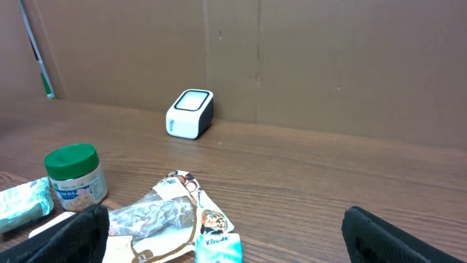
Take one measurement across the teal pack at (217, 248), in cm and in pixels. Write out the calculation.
Physical size ≈ 5.1 cm
Edges: (195, 248), (241, 248)
Apparent size = 241 − 195 = 46 px
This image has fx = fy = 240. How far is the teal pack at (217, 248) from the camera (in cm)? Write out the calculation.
Depth = focal length × physical size / apparent size = 240 × 5.1 / 46 = 26.6 cm
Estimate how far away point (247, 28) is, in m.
0.56
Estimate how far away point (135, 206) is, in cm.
32.6
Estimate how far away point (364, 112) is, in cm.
55.5
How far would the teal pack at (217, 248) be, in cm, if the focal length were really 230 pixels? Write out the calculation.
Depth = focal length × physical size / apparent size = 230 × 5.1 / 46 = 25.5 cm
